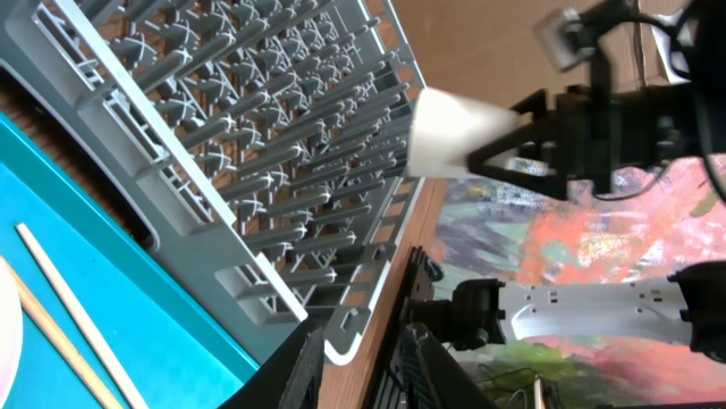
Of the two, the point at (678,284) and the point at (134,288), which one is farther back?
the point at (678,284)
how far away is the point at (259,153) from the point at (163,382)
23 centimetres
Of the point at (259,153) and the point at (163,382), is the latter farther from the camera? True or false?
false
How far into the scene is the point at (574,325), counting from the camera?
43 centimetres
distance from the point at (424,68) to the point at (134,288)?
76 centimetres
How far is it from the point at (632,325) over to the point at (678,284)?
7 centimetres
